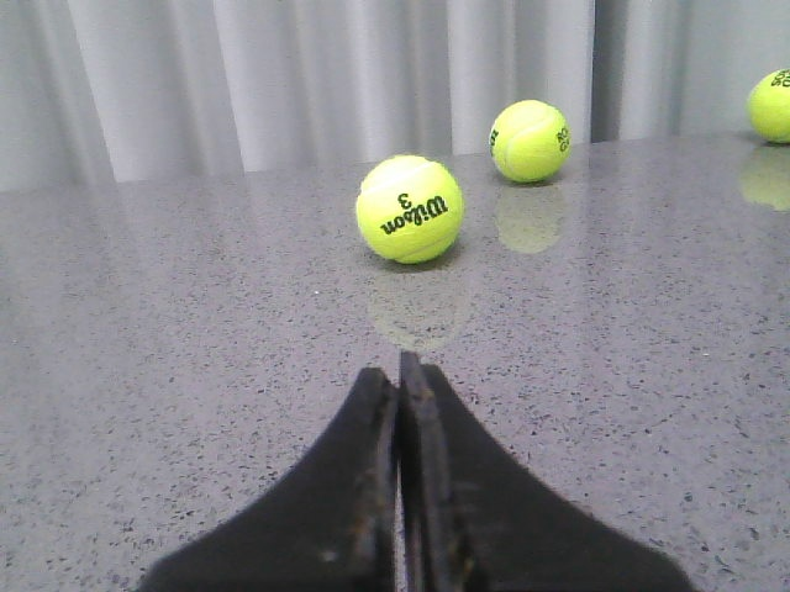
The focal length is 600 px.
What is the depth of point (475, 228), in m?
0.442
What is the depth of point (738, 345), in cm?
27.1
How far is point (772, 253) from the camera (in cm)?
35.2
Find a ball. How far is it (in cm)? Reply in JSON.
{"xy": [410, 206], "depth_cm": 35.9}
